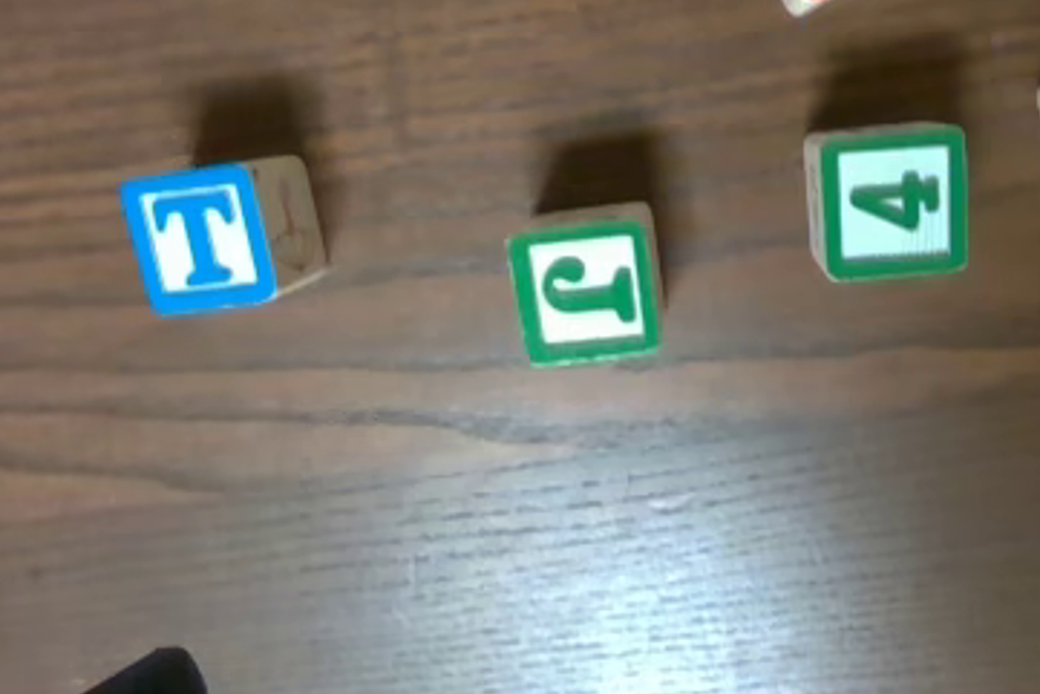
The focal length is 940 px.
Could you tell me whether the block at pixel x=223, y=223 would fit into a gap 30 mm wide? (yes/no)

No

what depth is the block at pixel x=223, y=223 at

0.20 m

